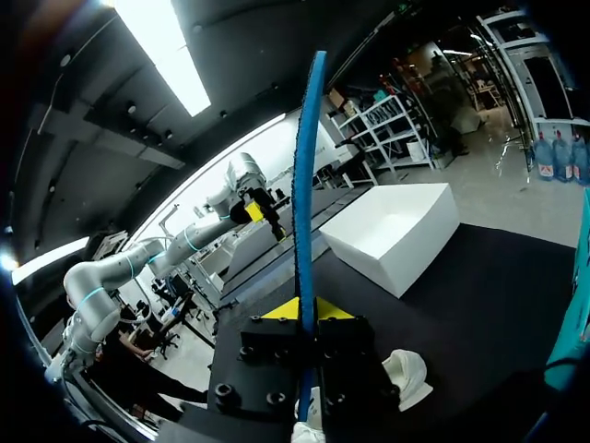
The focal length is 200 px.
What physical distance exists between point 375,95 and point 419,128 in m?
0.96

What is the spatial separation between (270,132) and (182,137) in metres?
2.24

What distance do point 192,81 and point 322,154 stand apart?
150.14 inches

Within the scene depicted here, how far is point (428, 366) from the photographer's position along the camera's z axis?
227mm

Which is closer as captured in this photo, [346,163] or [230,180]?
[230,180]

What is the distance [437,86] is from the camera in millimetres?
3109

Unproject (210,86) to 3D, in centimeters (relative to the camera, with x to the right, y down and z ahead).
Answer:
(-178.3, -255.5, 248.6)

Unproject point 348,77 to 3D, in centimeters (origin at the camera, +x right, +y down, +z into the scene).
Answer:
(95.6, -364.3, 363.9)

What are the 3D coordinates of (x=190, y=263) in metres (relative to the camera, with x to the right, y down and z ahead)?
(-1.261, 0.386, 1.762)

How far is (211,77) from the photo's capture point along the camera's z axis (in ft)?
7.39

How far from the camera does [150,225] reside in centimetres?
390.3

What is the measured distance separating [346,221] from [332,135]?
468.4 cm

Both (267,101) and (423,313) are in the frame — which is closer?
(423,313)

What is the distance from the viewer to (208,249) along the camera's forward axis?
168.45 inches

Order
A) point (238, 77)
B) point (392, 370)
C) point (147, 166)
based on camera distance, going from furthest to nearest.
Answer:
point (147, 166) → point (238, 77) → point (392, 370)

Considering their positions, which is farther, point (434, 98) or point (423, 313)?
point (434, 98)

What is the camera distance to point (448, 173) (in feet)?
7.44

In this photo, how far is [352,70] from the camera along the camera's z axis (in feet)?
10.87

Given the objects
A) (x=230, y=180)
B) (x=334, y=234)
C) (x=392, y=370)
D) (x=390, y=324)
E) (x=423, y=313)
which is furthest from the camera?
(x=334, y=234)

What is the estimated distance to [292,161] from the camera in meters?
4.65

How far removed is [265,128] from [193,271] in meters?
3.89

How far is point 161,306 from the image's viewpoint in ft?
12.74

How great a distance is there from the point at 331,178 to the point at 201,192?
124.65 inches
